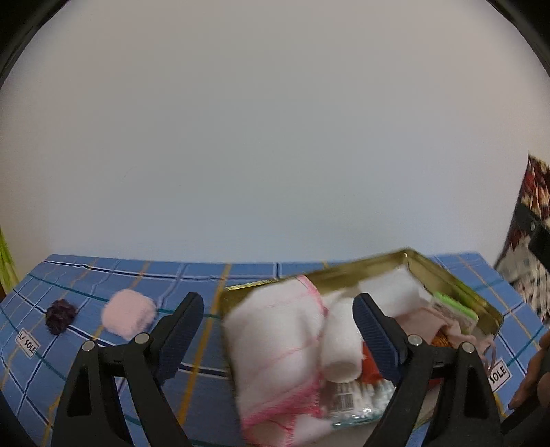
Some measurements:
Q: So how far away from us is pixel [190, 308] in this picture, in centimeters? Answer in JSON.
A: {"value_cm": 8.9}
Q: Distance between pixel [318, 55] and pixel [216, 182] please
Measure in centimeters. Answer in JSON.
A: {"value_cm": 24.5}
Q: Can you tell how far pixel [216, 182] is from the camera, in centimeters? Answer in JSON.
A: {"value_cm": 30.3}
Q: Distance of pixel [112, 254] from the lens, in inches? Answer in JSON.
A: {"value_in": 14.4}
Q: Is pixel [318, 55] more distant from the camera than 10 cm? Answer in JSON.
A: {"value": true}
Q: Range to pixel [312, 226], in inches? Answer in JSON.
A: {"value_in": 13.1}
